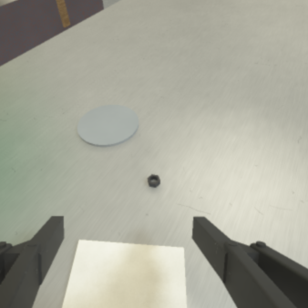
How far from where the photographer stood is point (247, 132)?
0.317 m

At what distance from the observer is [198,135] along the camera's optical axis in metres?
0.314

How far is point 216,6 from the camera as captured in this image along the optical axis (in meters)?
0.658

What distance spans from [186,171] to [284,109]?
18.3 centimetres

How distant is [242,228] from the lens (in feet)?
0.745

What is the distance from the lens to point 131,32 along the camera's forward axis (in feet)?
1.856

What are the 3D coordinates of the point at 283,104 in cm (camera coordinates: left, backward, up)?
(-18.3, -35.6, 7.0)

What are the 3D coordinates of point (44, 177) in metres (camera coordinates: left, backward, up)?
(0.134, -0.267, -0.028)

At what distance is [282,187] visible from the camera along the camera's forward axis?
259 millimetres

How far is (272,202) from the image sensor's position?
9.69 inches

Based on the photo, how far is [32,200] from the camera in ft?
0.804

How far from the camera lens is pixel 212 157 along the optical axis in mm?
288

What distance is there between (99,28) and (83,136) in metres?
0.417

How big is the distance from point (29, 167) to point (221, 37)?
0.468 metres

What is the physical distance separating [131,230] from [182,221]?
2.01 inches

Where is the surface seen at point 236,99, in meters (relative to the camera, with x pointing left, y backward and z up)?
(-0.122, -0.368, 0.083)
